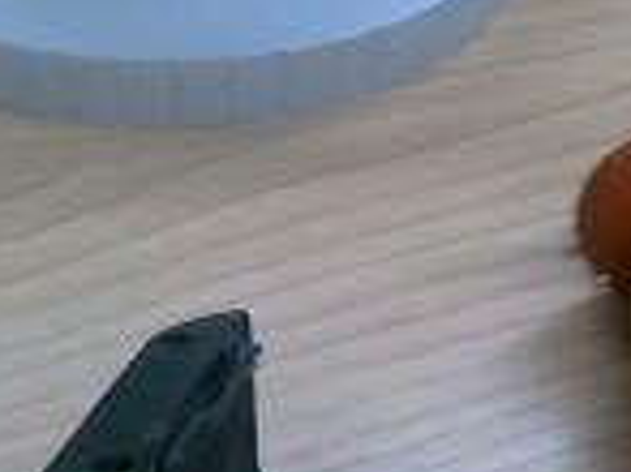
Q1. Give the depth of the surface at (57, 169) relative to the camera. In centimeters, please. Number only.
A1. 17.3

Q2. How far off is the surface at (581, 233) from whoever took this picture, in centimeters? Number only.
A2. 14.6

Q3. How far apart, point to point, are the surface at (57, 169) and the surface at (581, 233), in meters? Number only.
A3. 0.093

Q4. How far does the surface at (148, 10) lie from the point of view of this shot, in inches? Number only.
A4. 7.2

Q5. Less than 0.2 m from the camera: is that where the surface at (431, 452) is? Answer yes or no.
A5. yes

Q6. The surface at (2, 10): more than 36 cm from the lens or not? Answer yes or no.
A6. no

